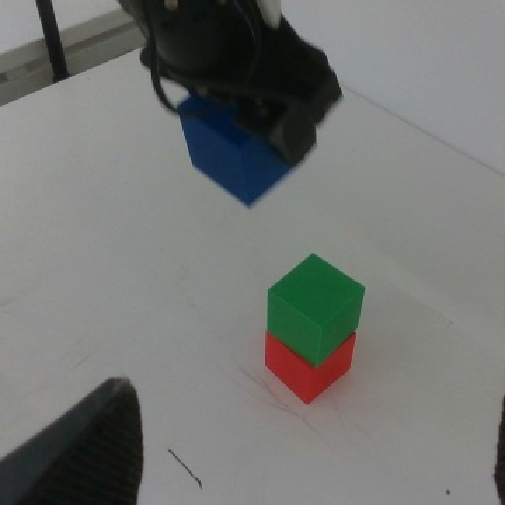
> In a straight line, how far is the red cube at pixel (305, 378) from the fingertips?
A. 24 centimetres
B. 37 centimetres
B
> Measured only along the gripper's pointing direction, how far away from the fingertips is the green cube at pixel (316, 296)?
A. 47 centimetres
B. 30 centimetres
C. 19 centimetres
D. 13 centimetres
B
